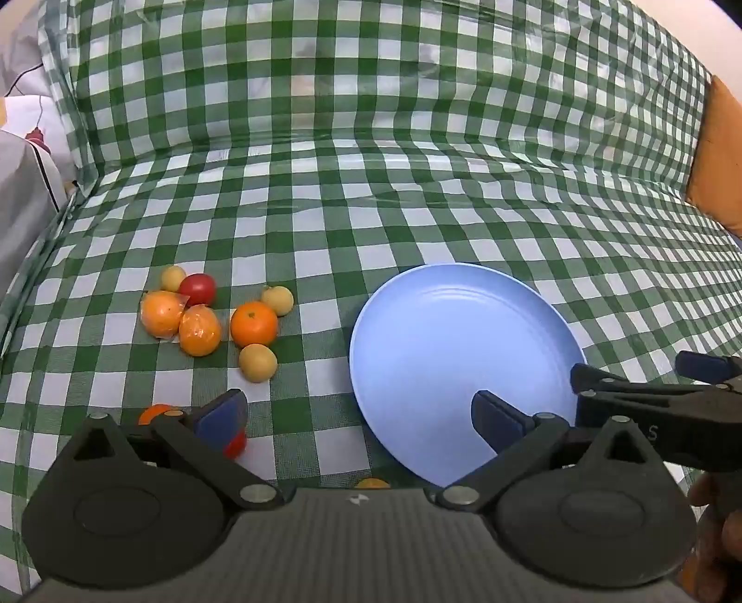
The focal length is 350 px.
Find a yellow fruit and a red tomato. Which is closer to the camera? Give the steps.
Yellow fruit: pixel (259, 363), depth ≈ 23.6 cm
Red tomato: pixel (199, 287), depth ≈ 26.7 cm
Compare the depths: 23.6 < 26.7
Closer to the camera: yellow fruit
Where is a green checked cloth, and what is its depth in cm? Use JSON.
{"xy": [320, 149], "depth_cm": 44.0}
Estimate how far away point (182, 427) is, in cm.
8.2
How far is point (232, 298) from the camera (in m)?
0.292
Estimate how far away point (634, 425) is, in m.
0.072
